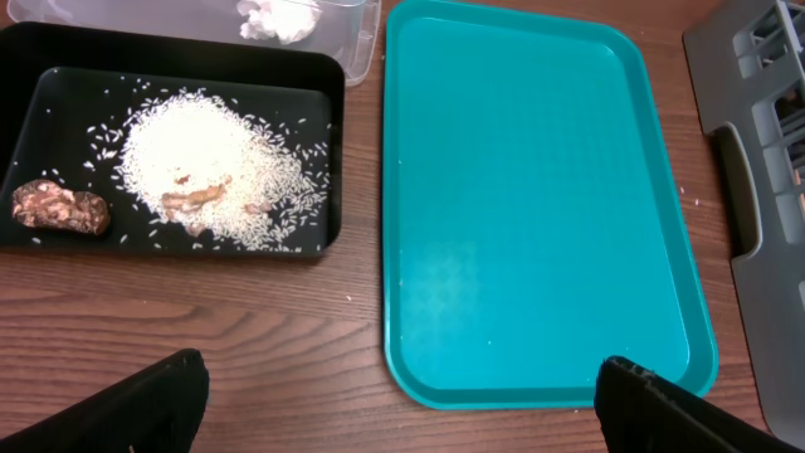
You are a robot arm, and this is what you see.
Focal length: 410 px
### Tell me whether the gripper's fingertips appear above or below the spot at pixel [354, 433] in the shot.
In the shot, the gripper's fingertips are above the spot at pixel [354, 433].

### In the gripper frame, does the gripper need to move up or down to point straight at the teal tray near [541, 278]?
Move the gripper down.

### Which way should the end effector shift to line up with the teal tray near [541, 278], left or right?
The answer is right.

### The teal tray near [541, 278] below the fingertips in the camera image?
No.

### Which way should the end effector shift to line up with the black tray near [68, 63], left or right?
The answer is left.

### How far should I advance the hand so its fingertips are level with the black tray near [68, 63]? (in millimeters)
Roughly 307 mm ahead of the tips.

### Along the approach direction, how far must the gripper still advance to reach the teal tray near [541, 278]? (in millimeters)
Something like 245 mm.

